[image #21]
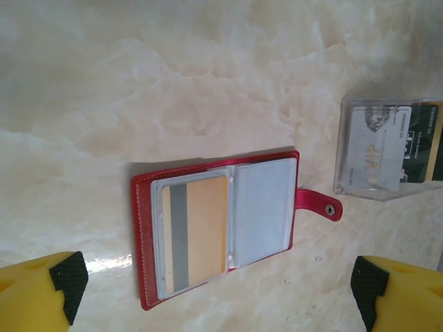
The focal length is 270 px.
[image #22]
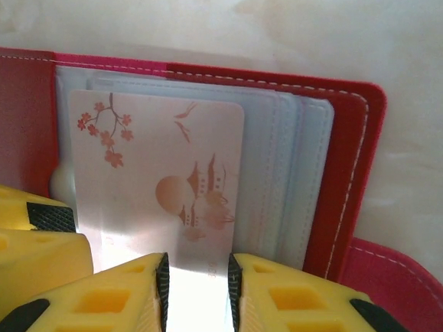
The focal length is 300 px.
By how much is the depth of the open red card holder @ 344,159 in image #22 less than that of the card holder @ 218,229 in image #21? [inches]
5.6 inches

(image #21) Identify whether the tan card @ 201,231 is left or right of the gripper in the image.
Left

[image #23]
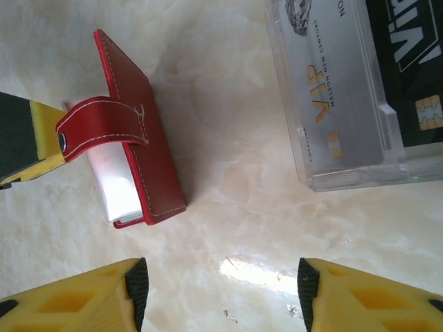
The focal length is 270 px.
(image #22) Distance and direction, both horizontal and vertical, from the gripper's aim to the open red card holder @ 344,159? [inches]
1.4 inches to the right, then 1.5 inches up

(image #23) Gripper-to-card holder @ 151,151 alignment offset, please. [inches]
1.7 inches to the left, then 0.4 inches up

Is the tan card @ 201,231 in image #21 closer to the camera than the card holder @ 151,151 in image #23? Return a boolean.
False

